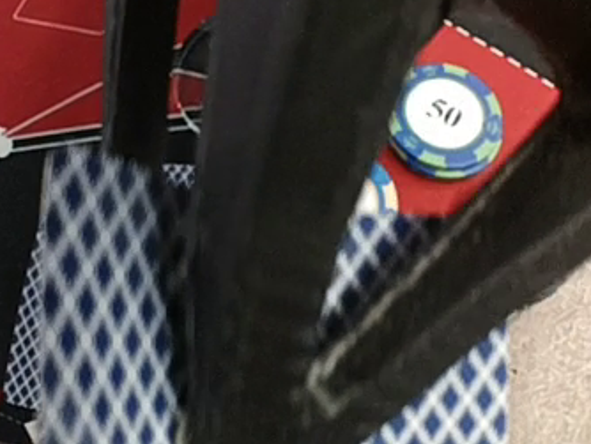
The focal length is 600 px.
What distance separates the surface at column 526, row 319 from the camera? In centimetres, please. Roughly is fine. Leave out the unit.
18
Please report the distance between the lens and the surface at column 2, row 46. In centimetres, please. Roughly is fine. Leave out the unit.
22
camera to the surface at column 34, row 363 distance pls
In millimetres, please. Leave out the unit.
176
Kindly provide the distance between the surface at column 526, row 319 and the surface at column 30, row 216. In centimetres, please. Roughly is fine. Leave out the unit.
17
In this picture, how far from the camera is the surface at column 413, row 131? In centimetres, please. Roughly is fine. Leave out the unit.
19
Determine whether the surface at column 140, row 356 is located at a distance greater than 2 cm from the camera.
Yes.
